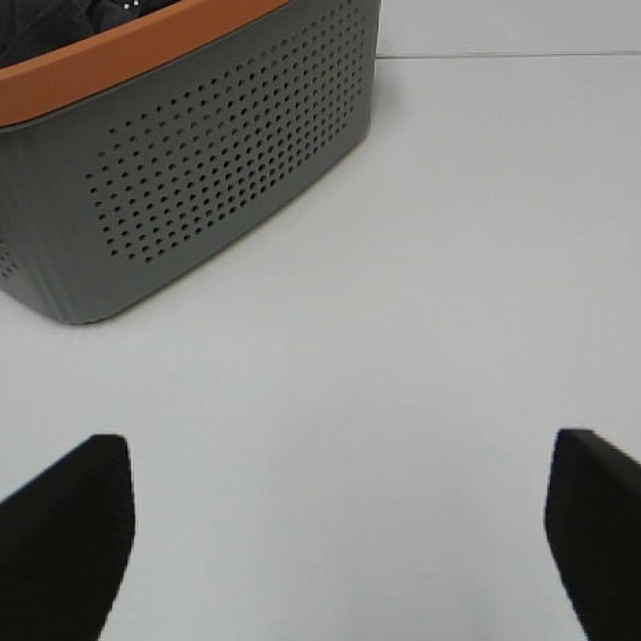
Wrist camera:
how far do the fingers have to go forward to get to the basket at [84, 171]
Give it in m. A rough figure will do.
0.28 metres
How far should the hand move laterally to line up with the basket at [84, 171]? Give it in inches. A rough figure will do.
left by 5 inches
